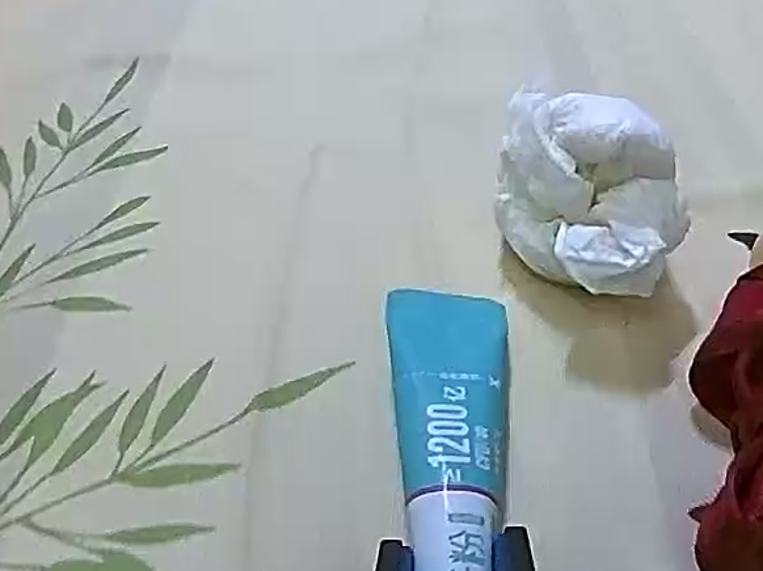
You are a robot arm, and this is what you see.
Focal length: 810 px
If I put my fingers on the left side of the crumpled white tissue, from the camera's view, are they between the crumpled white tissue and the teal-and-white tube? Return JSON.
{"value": "yes"}

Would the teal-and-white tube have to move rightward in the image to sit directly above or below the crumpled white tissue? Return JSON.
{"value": "yes"}

